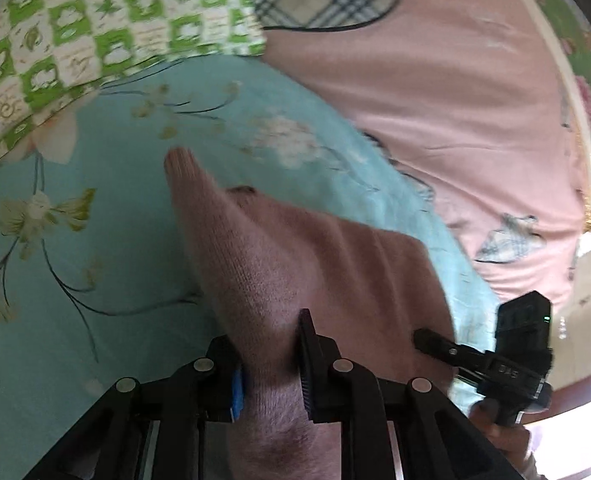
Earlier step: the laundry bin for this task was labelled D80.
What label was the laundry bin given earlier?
The laundry bin was labelled D80.
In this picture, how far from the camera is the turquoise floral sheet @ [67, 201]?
13 cm
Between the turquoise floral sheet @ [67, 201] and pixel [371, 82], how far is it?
34 cm
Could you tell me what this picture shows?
A black two-jawed gripper is at a mauve piece of fabric above a floral bed-like surface, with other patterned and pink cloths around it and a second black device at the right.
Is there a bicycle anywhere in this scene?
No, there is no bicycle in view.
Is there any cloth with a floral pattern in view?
Yes, the blue-green cloth has flowers and branches on it.
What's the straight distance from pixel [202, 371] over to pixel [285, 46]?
33 cm
